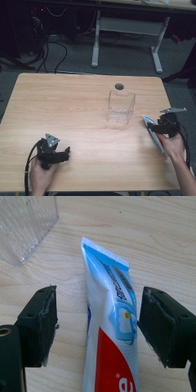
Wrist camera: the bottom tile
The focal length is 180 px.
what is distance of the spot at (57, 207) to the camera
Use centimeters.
Roughly 20.8 centimeters.
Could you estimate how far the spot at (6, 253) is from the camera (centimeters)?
Roughly 15.4 centimeters.
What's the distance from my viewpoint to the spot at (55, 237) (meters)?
Roughly 0.191 meters.
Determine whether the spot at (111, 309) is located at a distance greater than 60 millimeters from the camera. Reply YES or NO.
YES.
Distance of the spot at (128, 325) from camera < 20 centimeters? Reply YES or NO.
YES.
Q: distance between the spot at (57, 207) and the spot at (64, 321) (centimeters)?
Roughly 13.9 centimeters.
